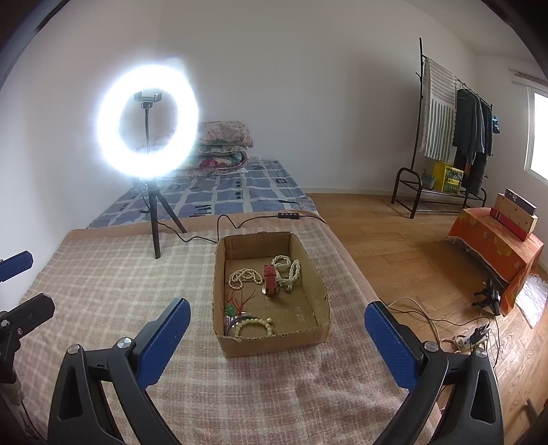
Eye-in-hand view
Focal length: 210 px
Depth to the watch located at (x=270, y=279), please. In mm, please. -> 365
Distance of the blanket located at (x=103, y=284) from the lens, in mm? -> 375
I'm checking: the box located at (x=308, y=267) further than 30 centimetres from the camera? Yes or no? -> yes
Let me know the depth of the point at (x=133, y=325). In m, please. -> 0.303
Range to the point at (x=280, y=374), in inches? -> 10.2
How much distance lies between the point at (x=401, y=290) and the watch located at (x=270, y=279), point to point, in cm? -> 78.4
